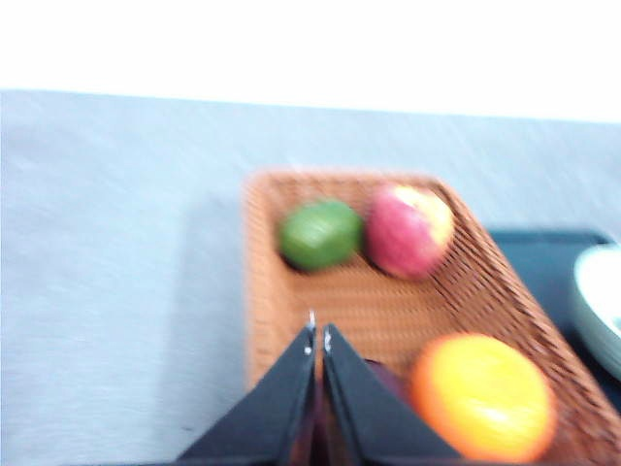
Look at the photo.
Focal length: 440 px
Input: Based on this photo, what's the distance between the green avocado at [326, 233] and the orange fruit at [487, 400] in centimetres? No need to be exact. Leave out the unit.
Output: 17
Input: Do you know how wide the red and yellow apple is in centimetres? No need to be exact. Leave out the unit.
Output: 7
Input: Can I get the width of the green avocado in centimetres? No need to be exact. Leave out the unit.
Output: 7
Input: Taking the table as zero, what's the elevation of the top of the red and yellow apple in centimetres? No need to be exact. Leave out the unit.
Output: 8
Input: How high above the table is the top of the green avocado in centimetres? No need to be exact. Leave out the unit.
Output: 7
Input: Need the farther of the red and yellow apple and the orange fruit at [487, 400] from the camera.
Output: red and yellow apple
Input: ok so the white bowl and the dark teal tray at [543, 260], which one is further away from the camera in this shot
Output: dark teal tray
